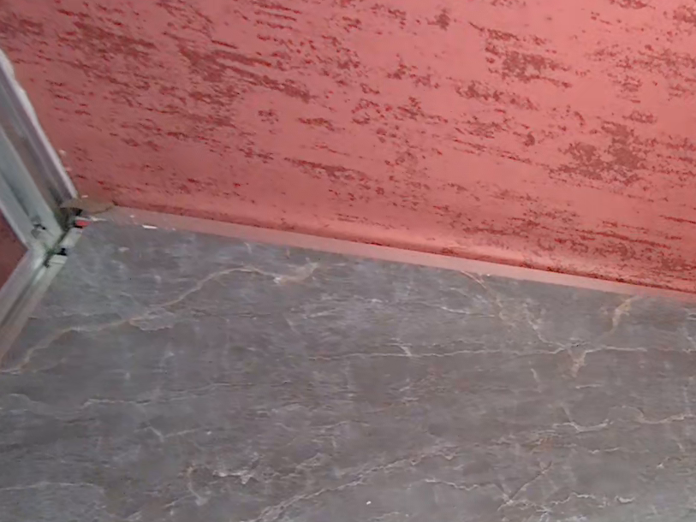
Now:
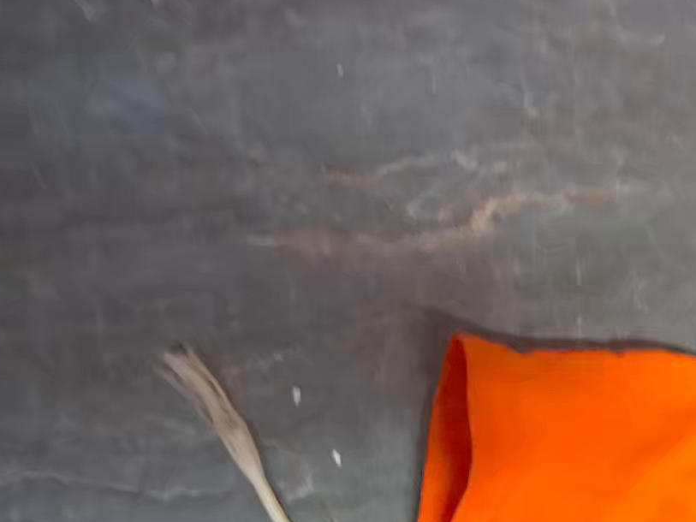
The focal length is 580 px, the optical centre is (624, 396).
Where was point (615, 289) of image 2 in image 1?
out of view
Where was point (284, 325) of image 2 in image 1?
out of view
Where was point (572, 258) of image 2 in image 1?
out of view
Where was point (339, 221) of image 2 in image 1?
out of view
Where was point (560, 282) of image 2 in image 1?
out of view
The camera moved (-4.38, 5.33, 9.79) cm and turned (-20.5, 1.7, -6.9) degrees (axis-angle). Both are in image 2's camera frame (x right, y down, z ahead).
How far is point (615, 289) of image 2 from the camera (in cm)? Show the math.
Same point in image 1: out of view, so can't triangulate
Depth by eye ≈ 30.0 cm
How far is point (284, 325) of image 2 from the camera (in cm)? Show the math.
Same point in image 1: out of view, so can't triangulate
Depth by eye ≈ 24.4 cm
